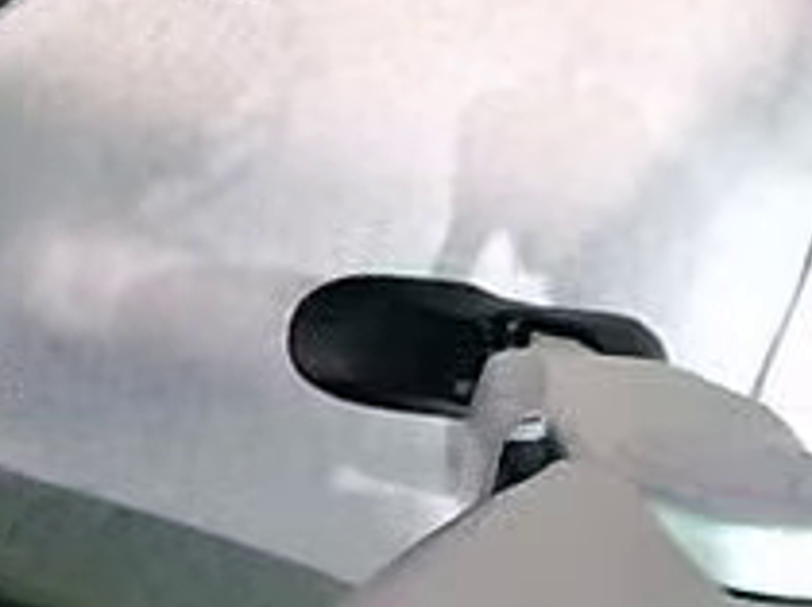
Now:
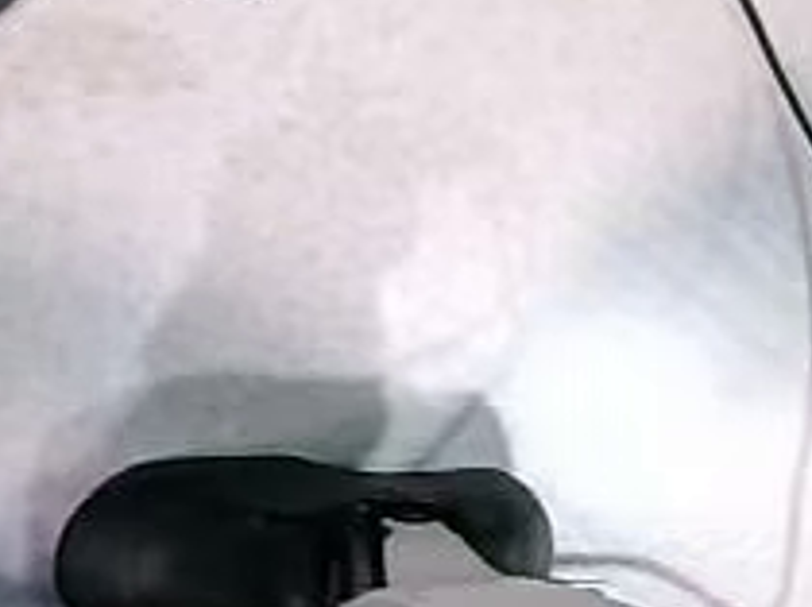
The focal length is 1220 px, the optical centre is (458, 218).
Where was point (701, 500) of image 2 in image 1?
[802, 318]
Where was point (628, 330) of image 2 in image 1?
[732, 178]
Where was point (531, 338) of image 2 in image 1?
[648, 190]
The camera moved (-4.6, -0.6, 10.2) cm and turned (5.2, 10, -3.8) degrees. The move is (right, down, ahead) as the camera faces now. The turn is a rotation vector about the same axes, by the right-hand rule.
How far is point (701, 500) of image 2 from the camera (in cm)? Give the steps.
In image 1: (802, 318)
Lens distortion: small
With the camera's turn undone = (802, 318) rotated by (-5.2, -10, 3.8) degrees = (573, 441)
Parallax in x = 573 - 701 = -128 px
Pixels from centre = 573 - 458 = 115 px
Depth = (focal length · move right - pixels from centre · move ahead) / parallax = (1220 · (-4.6) - 115 · 10.2) / (-128) = (-5612 - 1173) / (-128) = -6785 / (-128) = 53.0 cm
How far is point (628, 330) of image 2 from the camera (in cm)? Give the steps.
In image 1: (732, 178)
Lens distortion: small
With the camera's turn undone = (732, 178) rotated by (-5.2, -10, 3.8) degrees = (513, 300)
Parallax in x = 513 - 628 = -115 px
Pixels from centre = 513 - 458 = 55 px
Depth = (focal length · move right - pixels from centre · move ahead) / parallax = (1220 · (-4.6) - 55 · 10.2) / (-115) = (-5612 - 561) / (-115) = -6173 / (-115) = 53.7 cm
